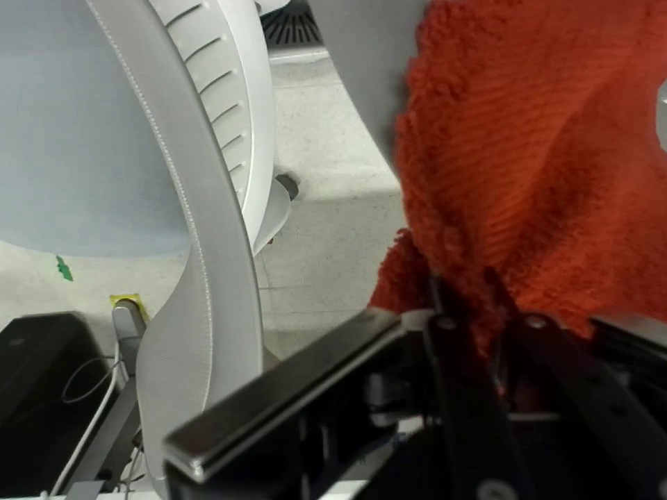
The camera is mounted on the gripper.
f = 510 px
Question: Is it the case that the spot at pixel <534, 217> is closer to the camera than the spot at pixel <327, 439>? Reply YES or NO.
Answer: NO

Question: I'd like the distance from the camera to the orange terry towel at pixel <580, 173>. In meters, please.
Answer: The distance between the lens and the orange terry towel at pixel <580, 173> is 0.184 m.

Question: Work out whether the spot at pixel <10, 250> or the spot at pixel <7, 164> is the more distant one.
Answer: Of the two, the spot at pixel <10, 250> and the spot at pixel <7, 164>, the farther is the spot at pixel <10, 250>.

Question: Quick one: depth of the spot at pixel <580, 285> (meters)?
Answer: Seen from the camera, the spot at pixel <580, 285> lies at a depth of 0.168 m.

